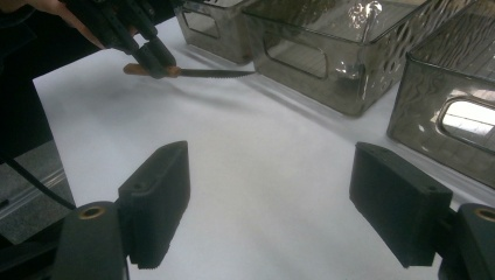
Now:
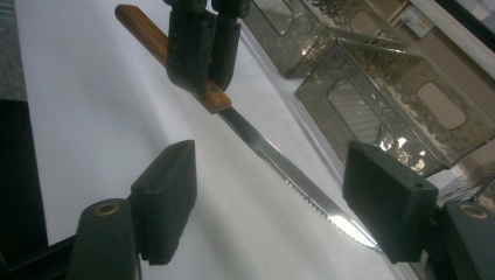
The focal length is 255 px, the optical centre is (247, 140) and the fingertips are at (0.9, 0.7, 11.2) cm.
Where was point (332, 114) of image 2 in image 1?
[284, 68]
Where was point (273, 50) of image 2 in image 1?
[225, 51]
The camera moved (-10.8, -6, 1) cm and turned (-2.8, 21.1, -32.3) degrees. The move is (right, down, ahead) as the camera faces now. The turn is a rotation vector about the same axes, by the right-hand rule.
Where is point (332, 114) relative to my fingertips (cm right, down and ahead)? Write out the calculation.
Same point in image 1: (284, 68)
Lens distortion: small
Corrected for the turn = (284, 68) rotated by (2.8, -21.1, 32.3) degrees = (231, 61)
Shift in x = 231 - 332 = -101 px
Pixels from centre = 231 - 247 = -16 px
Depth = (focal length * move right - pixels from centre * move ahead) / shift = (255 * (-10.8) - (-16) * 1) / (-101) = (-2754 - (-16)) / (-101) = -2738 / (-101) = 27.1 cm
Right of the camera = (x - centre x) * depth / focal length = (332 - 247) * 27.1 / 255 = 9.0 cm
Down from the camera = (y - centre y) * depth / focal length = (114 - 140) * 27.1 / 255 = -2.8 cm
From the fingertips = (right, down, depth) - fingertips = (9.0, -2.8, 27.1) - (0.9, 0.7, 11.2) = (8.1, -3.5, 15.9) cm
Is that point where the fingertips would close? no
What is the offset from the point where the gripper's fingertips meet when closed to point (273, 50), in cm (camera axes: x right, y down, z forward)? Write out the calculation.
Same point in image 1: (225, 51)
Lens distortion: small
Corrected for the turn = (225, 51) rotated by (2.8, -21.1, 32.3) degrees = (189, 6)
Shift in x = 189 - 273 = -84 px
Pixels from centre = 189 - 247 = -58 px
Depth = (focal length * move right - pixels from centre * move ahead) / shift = (255 * (-10.8) - (-58) * 1) / (-84) = (-2754 - (-58)) / (-84) = -2696 / (-84) = 32.1 cm
Right of the camera = (x - centre x) * depth / focal length = (273 - 247) * 32.1 / 255 = 3.3 cm
Down from the camera = (y - centre y) * depth / focal length = (50 - 140) * 32.1 / 255 = -11.3 cm
From the fingertips = (right, down, depth) - fingertips = (3.3, -11.3, 32.1) - (0.9, 0.7, 11.2) = (2.4, -12.0, 20.9) cm
Is that point where the fingertips would close? no
